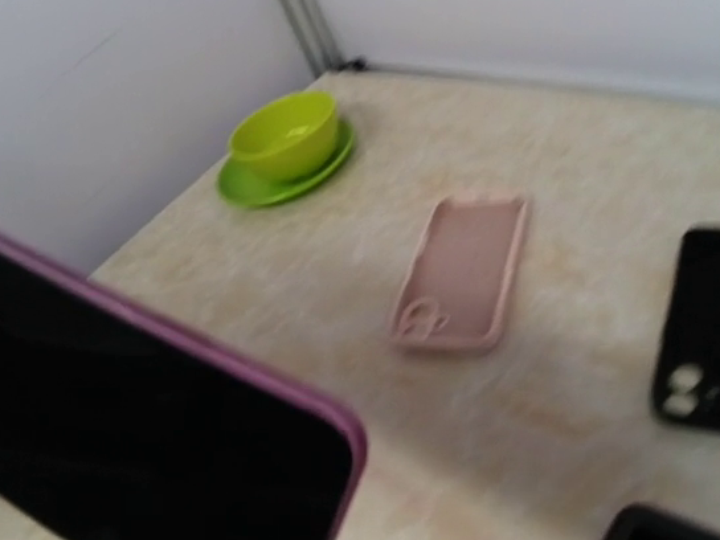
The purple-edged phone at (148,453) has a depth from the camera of 15 centimeters.
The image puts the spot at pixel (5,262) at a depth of 16 centimeters.
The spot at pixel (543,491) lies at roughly 34 centimeters from the camera.
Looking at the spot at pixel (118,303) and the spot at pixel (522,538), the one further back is the spot at pixel (522,538).
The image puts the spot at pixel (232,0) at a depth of 78 centimeters.
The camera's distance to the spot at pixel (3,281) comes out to 16 centimeters.
